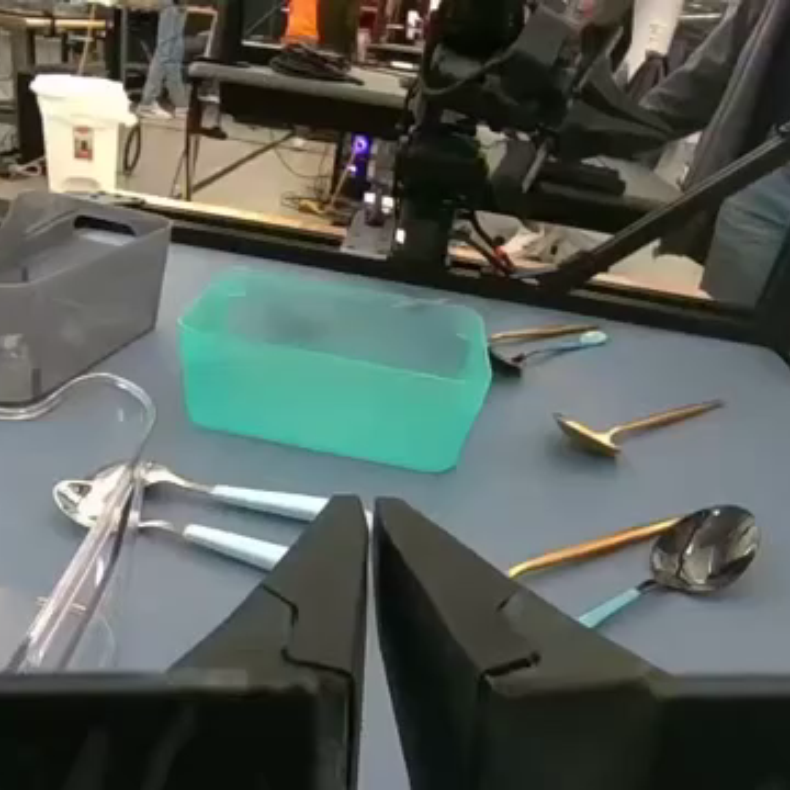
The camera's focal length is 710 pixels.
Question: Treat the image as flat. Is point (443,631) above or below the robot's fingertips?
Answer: Below.

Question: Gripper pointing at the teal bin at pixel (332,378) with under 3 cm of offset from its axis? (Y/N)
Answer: N.

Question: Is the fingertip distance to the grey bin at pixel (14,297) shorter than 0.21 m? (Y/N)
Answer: N.

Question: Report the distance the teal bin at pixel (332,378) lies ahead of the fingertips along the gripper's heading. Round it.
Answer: 0.29 m.

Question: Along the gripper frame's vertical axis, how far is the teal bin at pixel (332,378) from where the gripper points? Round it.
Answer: Down: 0.07 m.

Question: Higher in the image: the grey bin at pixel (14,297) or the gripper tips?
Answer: The grey bin at pixel (14,297).

